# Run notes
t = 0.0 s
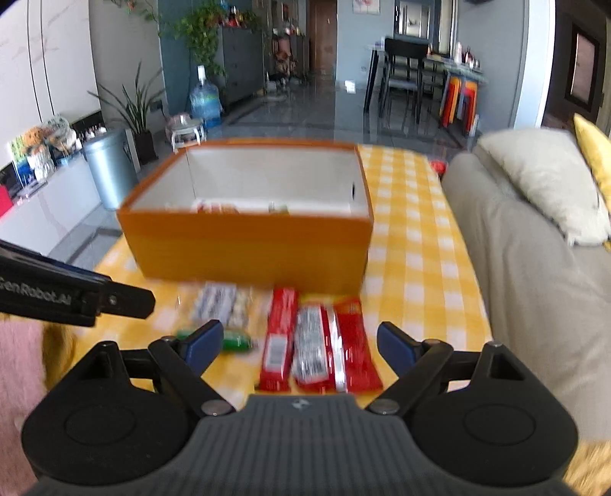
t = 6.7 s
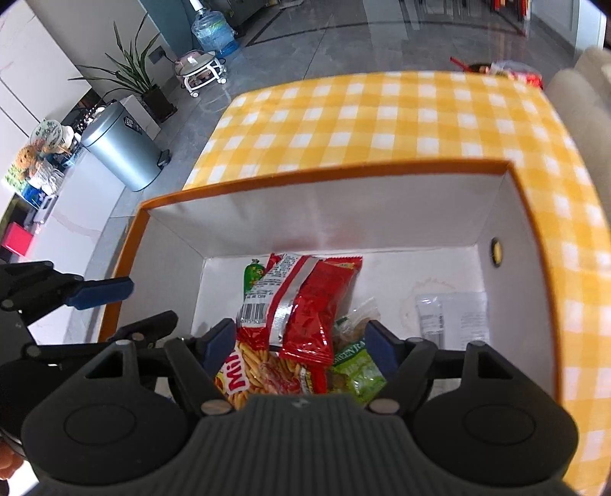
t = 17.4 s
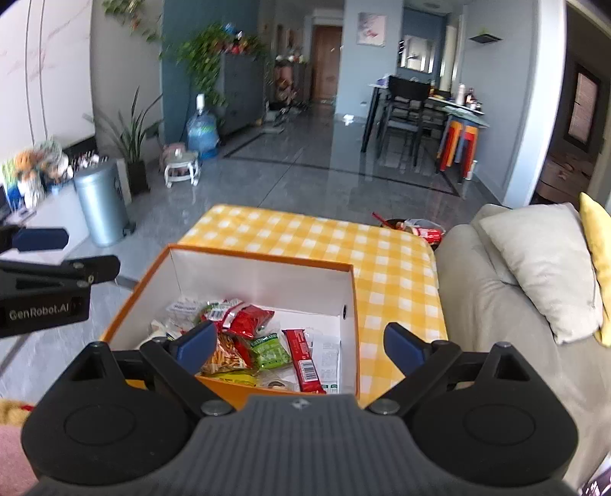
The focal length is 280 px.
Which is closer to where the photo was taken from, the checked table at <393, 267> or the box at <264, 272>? box
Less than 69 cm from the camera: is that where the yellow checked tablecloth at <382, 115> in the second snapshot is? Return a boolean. True
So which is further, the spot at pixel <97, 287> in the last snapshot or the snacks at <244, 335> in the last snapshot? spot at pixel <97, 287> in the last snapshot
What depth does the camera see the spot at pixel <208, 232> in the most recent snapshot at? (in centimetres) 65.8
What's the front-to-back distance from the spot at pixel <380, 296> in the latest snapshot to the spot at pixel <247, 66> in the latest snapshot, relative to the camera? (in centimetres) 209.1
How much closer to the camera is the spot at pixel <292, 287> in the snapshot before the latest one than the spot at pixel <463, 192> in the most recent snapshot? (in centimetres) 200.4
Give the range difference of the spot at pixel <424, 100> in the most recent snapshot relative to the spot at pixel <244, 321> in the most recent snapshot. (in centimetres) 187.5
